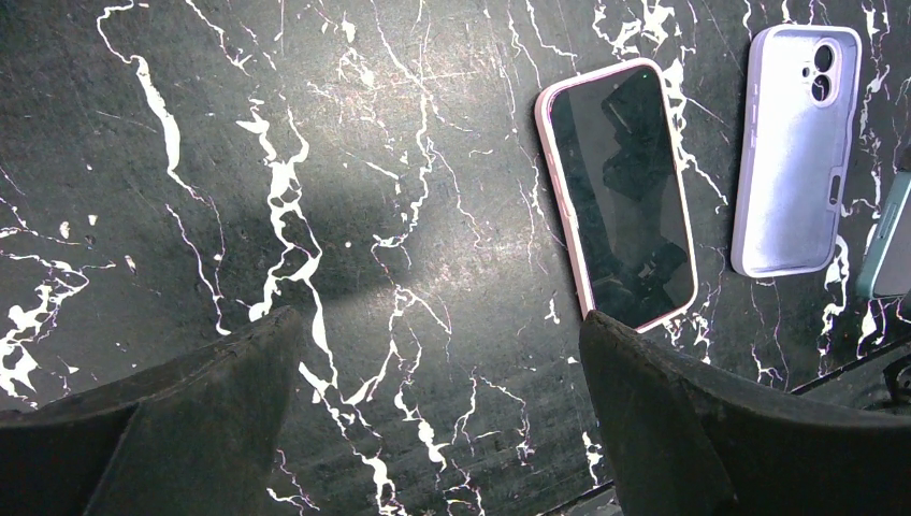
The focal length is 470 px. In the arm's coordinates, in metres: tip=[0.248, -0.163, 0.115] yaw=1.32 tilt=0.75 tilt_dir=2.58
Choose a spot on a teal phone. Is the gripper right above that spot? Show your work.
Teal phone: at (883, 280)
Where the gripper would land: (389, 266)
Gap right in the image ≈ 0.360 m
Gap up in the image ≈ -0.026 m
Image right, in the arm's axes = (cos(yaw), sin(yaw)) = (cos(1.32), sin(1.32)) = (0.248, 0.969)
Image up, in the arm's axes = (-sin(yaw), cos(yaw)) = (-0.969, 0.248)
Move = gap right × image right + gap up × image up = 0.360 × (0.248, 0.969) + (-0.026) × (-0.969, 0.248) = (0.114, 0.342) m
Goal = tip + move = (0.248, -0.163) + (0.114, 0.342) = (0.362, 0.179) m
Length of the move = √(0.114² + 0.342²) = 0.360 m
Lined up (within 0.02 m)? 0.360 ≥ 0.02, so no
